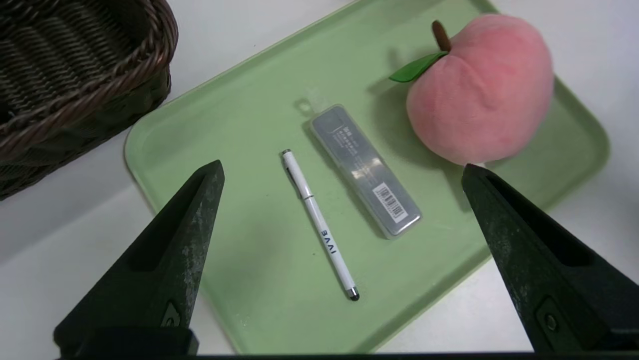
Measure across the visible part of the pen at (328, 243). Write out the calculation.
Real size ≈ 13.8 cm
Edge pixels: (284, 150), (356, 300)
Size in pixels = sqrt((356 - 284)^2 + (300 - 150)^2) = 166 px
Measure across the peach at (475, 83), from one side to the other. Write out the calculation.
Real size ≈ 9.8 cm
Edge pixels: (437, 53), (535, 131)
Size in pixels = sqrt((535 - 437)^2 + (131 - 53)^2) = 125 px
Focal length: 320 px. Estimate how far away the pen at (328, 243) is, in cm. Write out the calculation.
Distance from the camera = focal length * real size / size in pixels = 320 * 13.8 / 166 = 26.6 cm
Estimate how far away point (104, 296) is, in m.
0.066
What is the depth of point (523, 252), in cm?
8.6
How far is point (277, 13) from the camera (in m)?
0.329
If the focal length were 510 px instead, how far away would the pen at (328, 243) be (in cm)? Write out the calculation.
Distance from the camera = focal length * real size / size in pixels = 510 * 13.8 / 166 = 42.4 cm
